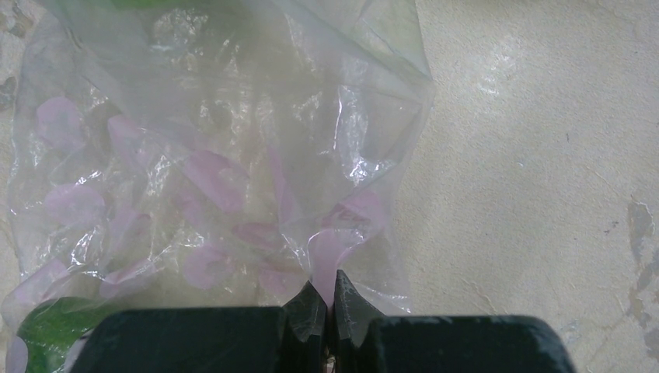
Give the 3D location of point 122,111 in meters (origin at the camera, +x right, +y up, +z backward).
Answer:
(-0.107, 0.040, -0.168)

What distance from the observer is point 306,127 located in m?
0.174

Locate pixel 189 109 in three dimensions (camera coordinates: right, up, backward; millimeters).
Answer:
(-75, 41, -171)

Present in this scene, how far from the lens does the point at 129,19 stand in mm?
166

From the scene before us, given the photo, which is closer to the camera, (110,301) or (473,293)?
(110,301)

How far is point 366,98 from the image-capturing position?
0.173 metres

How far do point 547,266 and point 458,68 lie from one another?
120 mm

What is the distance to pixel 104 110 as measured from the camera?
16.8 centimetres

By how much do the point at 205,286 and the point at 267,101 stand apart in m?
0.102

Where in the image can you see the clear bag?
[217, 179]

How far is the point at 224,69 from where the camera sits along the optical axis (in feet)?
0.563

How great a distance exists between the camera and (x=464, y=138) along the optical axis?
0.592 feet

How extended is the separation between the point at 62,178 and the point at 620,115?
0.971 ft

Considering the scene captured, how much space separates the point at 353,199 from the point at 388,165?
26mm

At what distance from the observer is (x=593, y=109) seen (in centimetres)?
18.1

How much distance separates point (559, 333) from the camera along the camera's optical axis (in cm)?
18.9
